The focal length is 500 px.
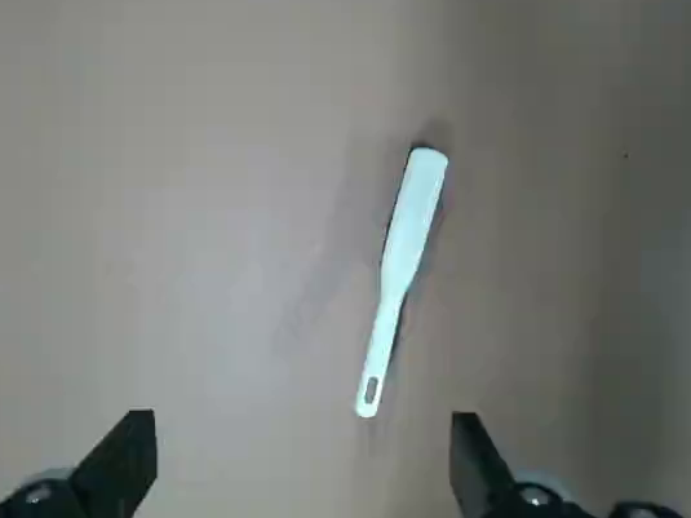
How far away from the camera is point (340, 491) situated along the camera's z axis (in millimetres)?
608

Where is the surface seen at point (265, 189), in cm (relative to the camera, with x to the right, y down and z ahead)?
(-8.7, -7.6, 54.4)

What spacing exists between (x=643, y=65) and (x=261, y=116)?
39.8 cm

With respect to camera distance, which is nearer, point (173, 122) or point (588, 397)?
point (173, 122)

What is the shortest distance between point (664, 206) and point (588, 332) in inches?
6.22

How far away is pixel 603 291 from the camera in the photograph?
1.835 feet

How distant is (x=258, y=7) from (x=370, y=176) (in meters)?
0.208

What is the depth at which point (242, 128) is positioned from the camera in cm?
53.2

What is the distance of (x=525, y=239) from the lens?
1.804 ft

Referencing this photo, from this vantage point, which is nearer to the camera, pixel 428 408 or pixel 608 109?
pixel 608 109

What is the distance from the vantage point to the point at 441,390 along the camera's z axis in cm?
58.3

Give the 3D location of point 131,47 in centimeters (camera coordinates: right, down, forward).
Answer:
(-22.6, -22.4, 51.9)

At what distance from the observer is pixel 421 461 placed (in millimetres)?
600

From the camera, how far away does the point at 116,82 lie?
0.526 m

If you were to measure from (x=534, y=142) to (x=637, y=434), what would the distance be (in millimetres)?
363

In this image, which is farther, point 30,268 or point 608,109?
point 30,268

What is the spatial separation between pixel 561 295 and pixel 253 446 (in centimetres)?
39.7

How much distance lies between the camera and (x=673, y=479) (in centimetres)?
60.1

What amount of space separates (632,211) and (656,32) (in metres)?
0.181

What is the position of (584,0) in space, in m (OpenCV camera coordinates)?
(0.241, -0.261, 0.507)

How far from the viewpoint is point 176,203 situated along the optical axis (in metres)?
0.548
